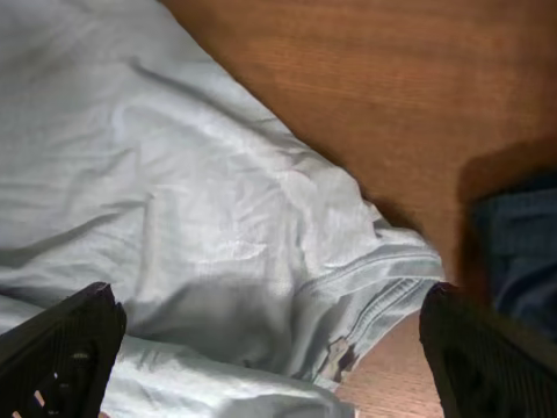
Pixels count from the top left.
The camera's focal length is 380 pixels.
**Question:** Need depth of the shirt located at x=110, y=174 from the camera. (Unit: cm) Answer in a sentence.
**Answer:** The shirt located at x=110, y=174 sits about 28.4 centimetres away.

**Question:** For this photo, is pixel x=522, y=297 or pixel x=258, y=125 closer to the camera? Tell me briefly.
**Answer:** pixel x=522, y=297

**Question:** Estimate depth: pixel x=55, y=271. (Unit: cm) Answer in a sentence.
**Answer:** Its depth is about 28.3 centimetres.

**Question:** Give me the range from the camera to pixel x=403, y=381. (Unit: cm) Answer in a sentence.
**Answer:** I'd say 26.9 centimetres.

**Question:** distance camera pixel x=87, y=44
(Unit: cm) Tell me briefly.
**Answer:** Approximately 28.8 centimetres.

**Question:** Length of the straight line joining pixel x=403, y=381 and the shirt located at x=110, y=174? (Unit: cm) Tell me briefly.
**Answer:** Somewhere around 26.3 centimetres.

